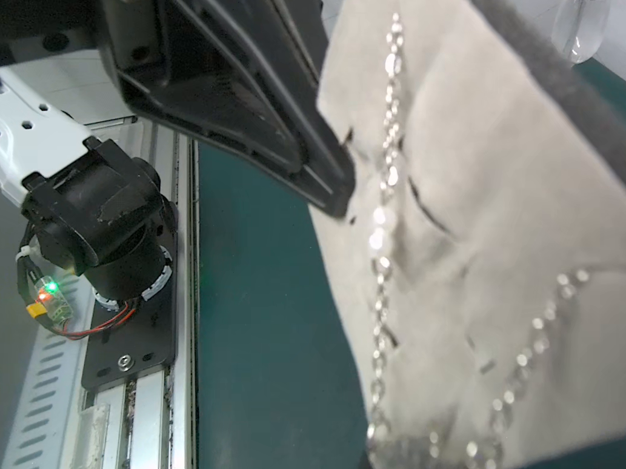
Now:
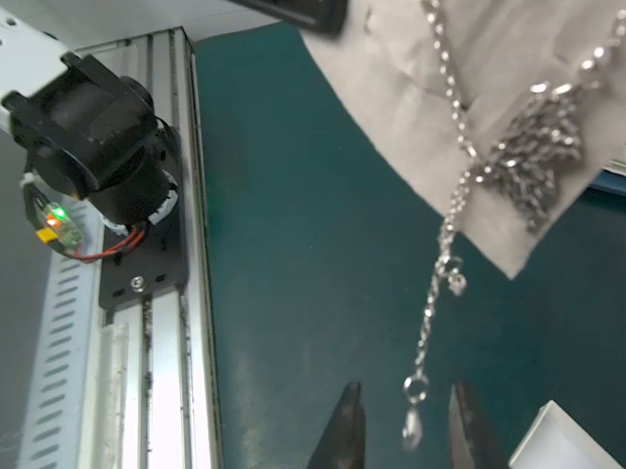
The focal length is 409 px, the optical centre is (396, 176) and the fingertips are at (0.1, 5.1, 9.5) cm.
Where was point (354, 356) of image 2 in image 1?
[341, 445]
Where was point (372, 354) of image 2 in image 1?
[360, 441]
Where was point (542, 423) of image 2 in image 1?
out of view
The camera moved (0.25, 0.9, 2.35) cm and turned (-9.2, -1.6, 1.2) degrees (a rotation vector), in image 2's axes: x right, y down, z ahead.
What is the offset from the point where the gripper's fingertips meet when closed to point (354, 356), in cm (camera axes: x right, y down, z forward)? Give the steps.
Match in image 1: (341, 445)
Lens distortion: small
Without the rotation = (341, 445) rotated by (9.2, 1.6, -1.2) degrees = (361, 359)
Parallax in x = 361 - 354 = 7 px, too small to triangulate
Estimated depth: about 33.3 cm
Right of the camera: about -3.4 cm
Down from the camera: about 13.7 cm
From the fingertips = (right, down, depth) - fingertips = (-3.4, 13.7, 33.3) - (0.1, 5.1, 9.5) = (-3.5, 8.6, 23.8) cm
If I closed now, would that point be between the fingertips? no
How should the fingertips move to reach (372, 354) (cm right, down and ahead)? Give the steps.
Match in image 1: (360, 441)
Lens distortion: small
Without the rotation = (360, 441) rotated by (9.2, 1.6, -1.2) degrees = (378, 356)
Parallax in x = 378 - 372 = 6 px, too small to triangulate
Estimated depth: about 33.4 cm
Right of the camera: about -1.9 cm
Down from the camera: about 13.6 cm
From the fingertips = (right, down, depth) - fingertips = (-1.9, 13.6, 33.4) - (0.1, 5.1, 9.5) = (-2.0, 8.5, 23.9) cm
If I closed now, would that point be between the fingertips? no
